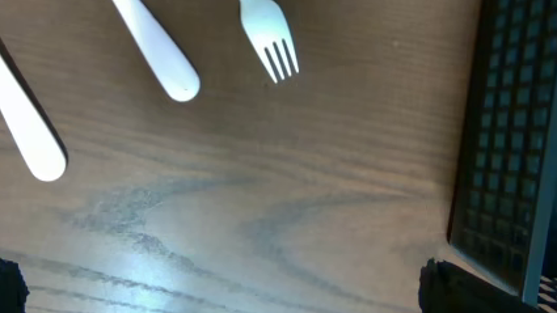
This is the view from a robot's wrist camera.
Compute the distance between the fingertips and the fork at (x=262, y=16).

Around 8 inches.

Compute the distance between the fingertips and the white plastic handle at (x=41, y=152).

Around 8 inches.

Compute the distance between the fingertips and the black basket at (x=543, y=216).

Around 7 inches.

